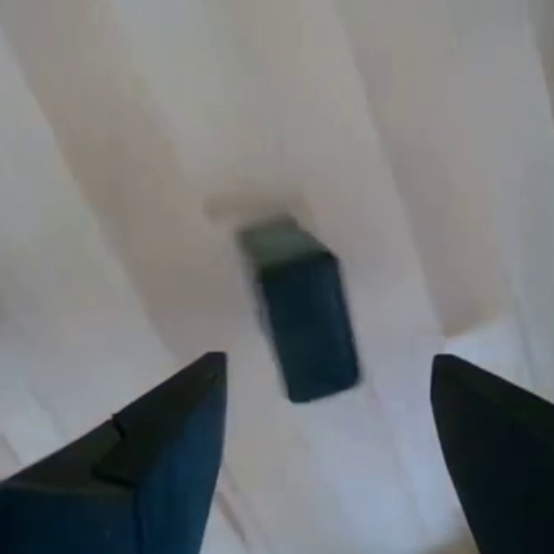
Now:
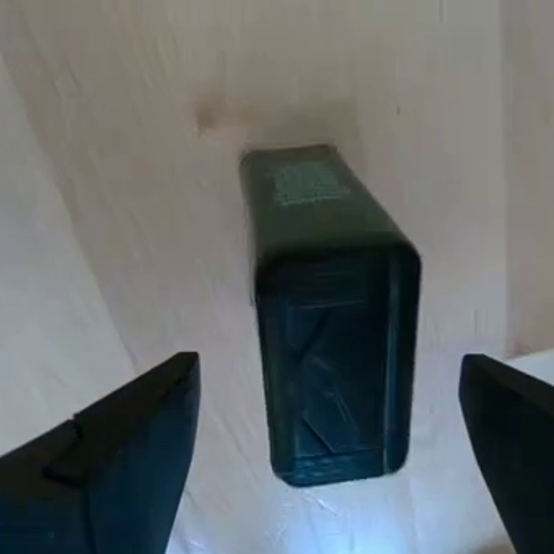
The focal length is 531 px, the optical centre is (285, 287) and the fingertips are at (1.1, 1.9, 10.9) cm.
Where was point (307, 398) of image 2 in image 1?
[293, 352]
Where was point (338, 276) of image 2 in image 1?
[298, 274]
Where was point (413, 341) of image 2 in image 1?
[346, 305]
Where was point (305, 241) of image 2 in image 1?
[279, 260]
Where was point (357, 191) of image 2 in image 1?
[305, 234]
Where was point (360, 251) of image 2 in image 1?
[306, 261]
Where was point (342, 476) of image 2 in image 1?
[325, 391]
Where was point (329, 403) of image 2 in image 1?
[308, 354]
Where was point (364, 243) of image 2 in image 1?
[307, 256]
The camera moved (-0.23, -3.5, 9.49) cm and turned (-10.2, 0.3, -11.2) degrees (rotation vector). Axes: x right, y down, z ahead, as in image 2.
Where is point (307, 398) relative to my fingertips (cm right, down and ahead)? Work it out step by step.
In image 1: (293, 352)
Lens distortion: small
Corrected for the turn = (293, 352) rotated by (10.2, -0.3, 11.2) degrees = (287, 258)
Disparity in y = 258 - 398 = -140 px
Pixels from centre = 258 - 287 = -29 px
Depth = (focal length * move down - pixels from centre * move ahead) / disparity = (531 * (-3.5) - (-29) * 9.49) / (-140) = (-1858.5 - (-275.21)) / (-140) = -1583.29 / (-140) = 11.3 cm
Right of the camera = (x - centre x) * depth / focal length = (307 - 285) * 11.3 / 531 = 0.5 cm
Down from the camera = (y - centre y) * depth / focal length = (398 - 287) * 11.3 / 531 = 2.4 cm
From the fingertips = (right, down, depth) - fingertips = (0.5, 2.4, 11.3) - (1.1, 1.9, 10.9) = (-0.6, 0.5, 0.4) cm
Is that point where the fingertips would close? yes
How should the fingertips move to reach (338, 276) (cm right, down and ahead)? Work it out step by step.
In image 1: (298, 274)
Lens distortion: small
Corrected for the turn = (298, 274) rotated by (10.2, -0.3, 11.2) degrees = (307, 181)
Disparity in y = 181 - 276 = -95 px
Pixels from centre = 181 - 287 = -106 px
Depth = (focal length * move down - pixels from centre * move ahead) / disparity = (531 * (-3.5) - (-106) * 9.49) / (-95) = (-1858.5 - (-1005.94)) / (-95) = -852.56 / (-95) = 9.0 cm
Right of the camera = (x - centre x) * depth / focal length = (338 - 285) * 9.0 / 531 = 0.9 cm
Down from the camera = (y - centre y) * depth / focal length = (276 - 287) * 9.0 / 531 = -0.2 cm
From the fingertips = (right, down, depth) - fingertips = (0.9, -0.2, 9.0) - (1.1, 1.9, 10.9) = (-0.2, -2.1, -1.9) cm
Is that point where the fingertips would close? no
